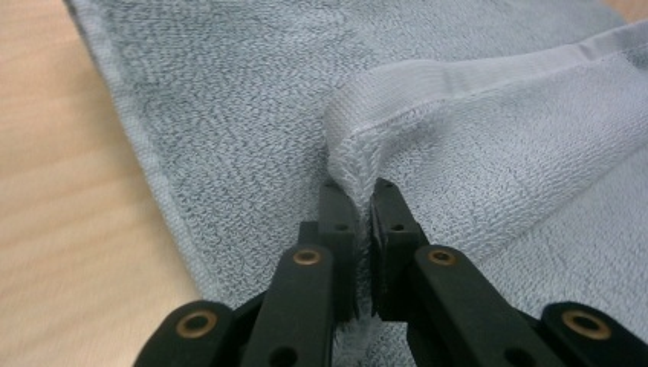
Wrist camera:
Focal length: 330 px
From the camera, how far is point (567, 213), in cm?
15.8
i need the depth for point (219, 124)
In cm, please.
11.5
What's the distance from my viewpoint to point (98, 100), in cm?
11.0
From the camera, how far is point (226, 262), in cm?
9.1
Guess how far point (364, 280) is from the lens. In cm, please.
8.9
